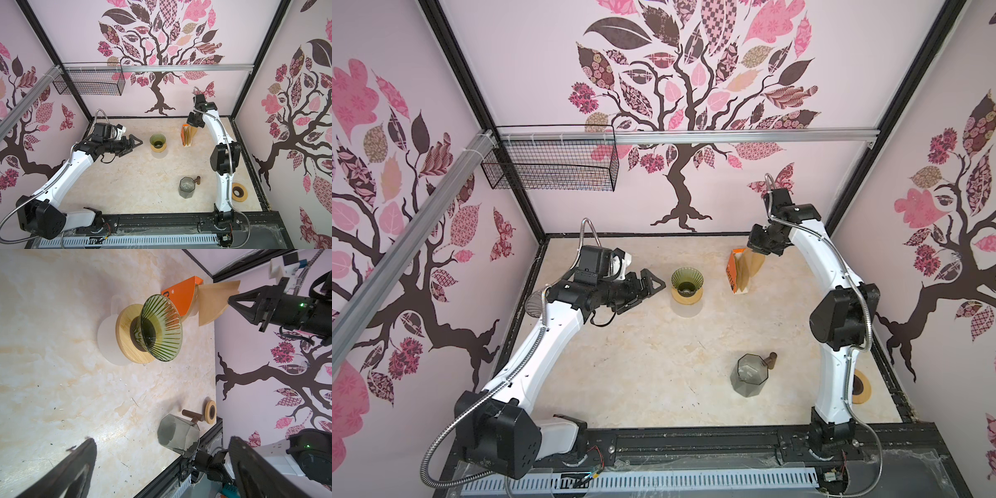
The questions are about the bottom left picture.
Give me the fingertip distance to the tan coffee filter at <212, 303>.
37.1 centimeters.
